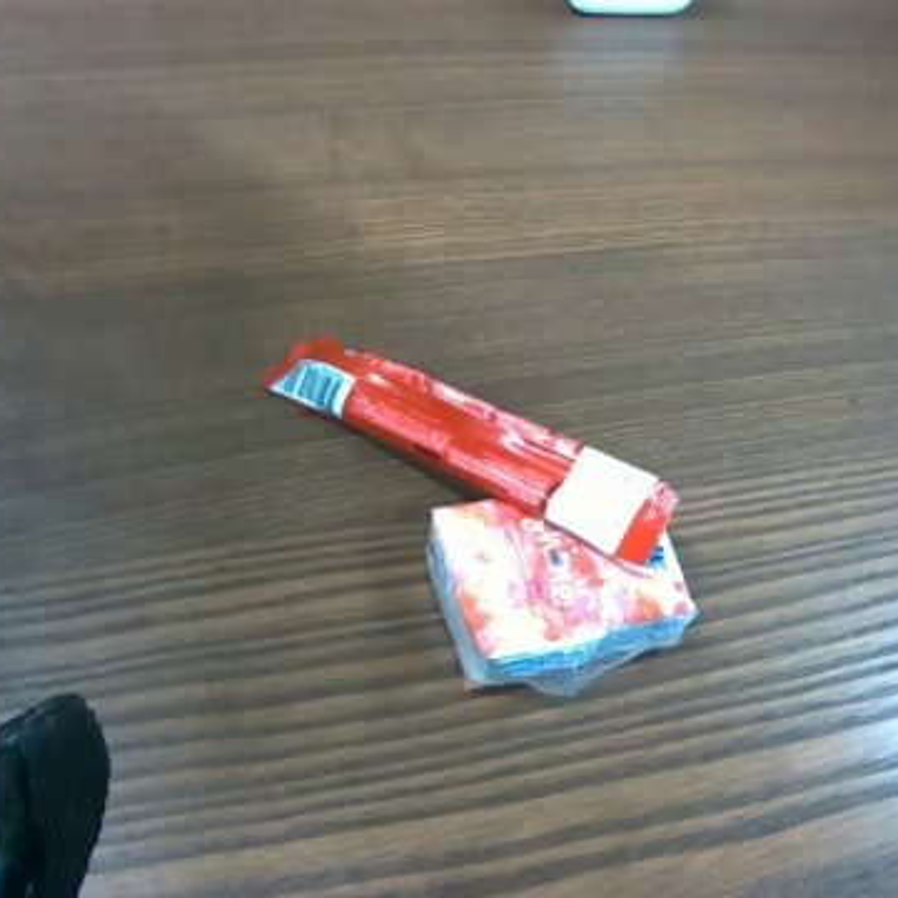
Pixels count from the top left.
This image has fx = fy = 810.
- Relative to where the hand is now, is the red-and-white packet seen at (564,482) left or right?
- Right.
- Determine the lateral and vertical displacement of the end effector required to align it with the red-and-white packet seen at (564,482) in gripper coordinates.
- 12 millimetres to the right and 47 millimetres down.
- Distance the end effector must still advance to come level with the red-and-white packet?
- 151 millimetres.
